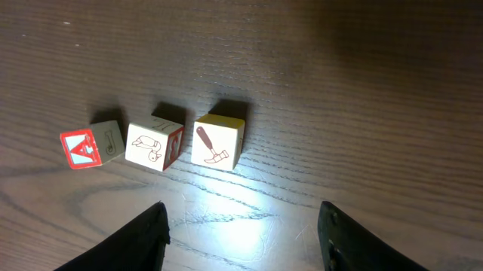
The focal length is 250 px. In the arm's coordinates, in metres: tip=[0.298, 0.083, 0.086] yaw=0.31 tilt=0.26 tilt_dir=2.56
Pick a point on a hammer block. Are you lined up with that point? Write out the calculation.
Hammer block: pixel (219, 143)
Where the gripper would land: (260, 151)
Gap right in the image ~ -0.025 m
Gap up in the image ~ 0.013 m
Image right, in the arm's axes = (cos(yaw), sin(yaw)) = (cos(0.31), sin(0.31)) = (0.952, 0.305)
Image up, in the arm's axes = (-sin(yaw), cos(yaw)) = (-0.305, 0.952)
Move = gap right * image right + gap up * image up = -0.025 * (0.952, 0.305) + 0.013 * (-0.305, 0.952) = (-0.028, 0.005) m
New position = tip + move = (0.298, 0.083) + (-0.028, 0.005) = (0.270, 0.088) m
Distance to move = sqrt((-0.028)**2 + 0.005**2) = 0.028 m
Lined up (within 0.02 m)? 0.028 >= 0.02, so no
